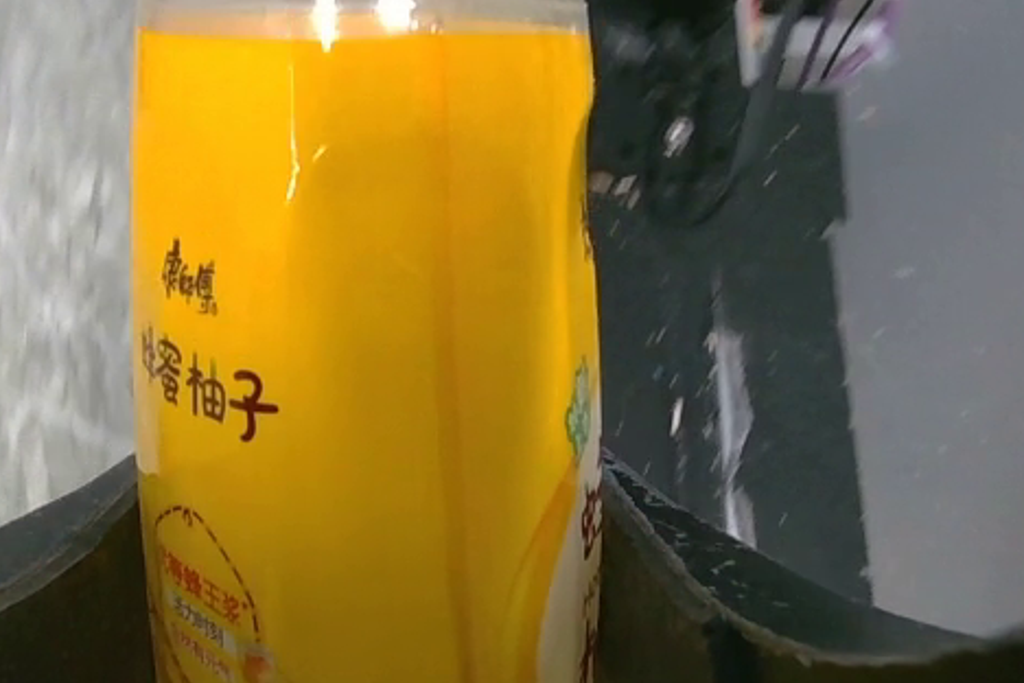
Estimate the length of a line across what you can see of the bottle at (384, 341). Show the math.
Actual size: about 4.7 cm
Edge pixels: (136, 341), (596, 341)
Size in pixels = 596 - 136 = 460 px
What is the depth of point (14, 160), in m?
0.377
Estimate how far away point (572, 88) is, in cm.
8.1
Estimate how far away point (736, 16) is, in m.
0.392
